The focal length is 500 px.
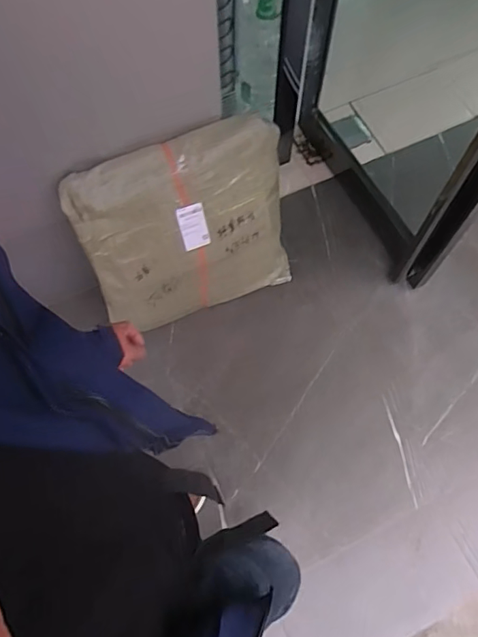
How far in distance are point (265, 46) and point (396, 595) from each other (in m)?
1.878

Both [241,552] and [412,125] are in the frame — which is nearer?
[241,552]

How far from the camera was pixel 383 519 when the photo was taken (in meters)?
1.458

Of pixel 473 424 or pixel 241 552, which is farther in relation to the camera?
pixel 473 424

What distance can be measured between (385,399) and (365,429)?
0.117 m

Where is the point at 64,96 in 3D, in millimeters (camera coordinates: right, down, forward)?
(-417, -530, 1174)

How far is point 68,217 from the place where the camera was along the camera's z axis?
129.9 centimetres

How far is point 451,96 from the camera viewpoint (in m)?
2.253

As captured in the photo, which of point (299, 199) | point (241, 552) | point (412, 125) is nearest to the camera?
point (241, 552)

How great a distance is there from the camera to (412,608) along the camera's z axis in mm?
1474

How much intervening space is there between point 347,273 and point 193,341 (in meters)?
0.595

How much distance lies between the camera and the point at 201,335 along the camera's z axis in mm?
1769

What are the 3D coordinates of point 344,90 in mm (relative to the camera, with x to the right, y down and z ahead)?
(411, -885, 1921)

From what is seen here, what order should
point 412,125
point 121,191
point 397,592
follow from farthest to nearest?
point 412,125 → point 397,592 → point 121,191

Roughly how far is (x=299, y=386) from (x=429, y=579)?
2.257 ft

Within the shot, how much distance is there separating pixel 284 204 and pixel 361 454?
3.086 feet

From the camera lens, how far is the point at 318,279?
1.753 meters

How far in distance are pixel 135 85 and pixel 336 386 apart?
108.6 cm

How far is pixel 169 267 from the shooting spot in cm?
142.4

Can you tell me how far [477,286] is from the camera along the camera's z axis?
1.693m

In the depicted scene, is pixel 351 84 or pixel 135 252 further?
pixel 351 84

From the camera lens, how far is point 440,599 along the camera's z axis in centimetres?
147.6

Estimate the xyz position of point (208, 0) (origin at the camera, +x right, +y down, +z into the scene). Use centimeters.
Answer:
(-6.6, -67.4, 104.3)
